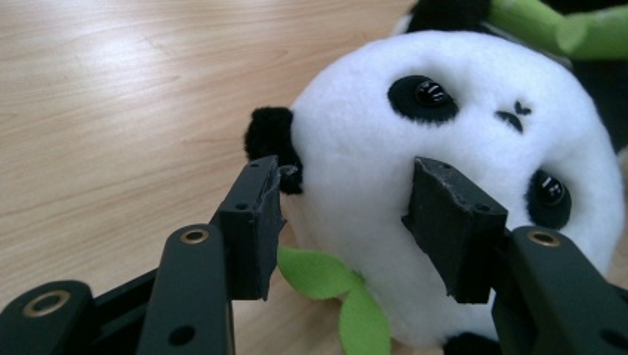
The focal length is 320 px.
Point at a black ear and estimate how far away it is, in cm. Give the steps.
Location: (267, 136)
Endpoints: (247, 156), (292, 148)
Size in the image = sqrt((292 - 247)^2 + (156 - 148)^2) = 46 px
Actual size ≈ 1.9 cm
Depth = focal length * actual size / size in the image = 320 * 1.9 / 46 = 13.2 cm
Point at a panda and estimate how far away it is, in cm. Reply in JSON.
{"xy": [453, 98], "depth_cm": 12.6}
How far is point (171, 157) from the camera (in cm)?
18.1
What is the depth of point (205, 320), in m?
0.050
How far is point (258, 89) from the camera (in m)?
0.237
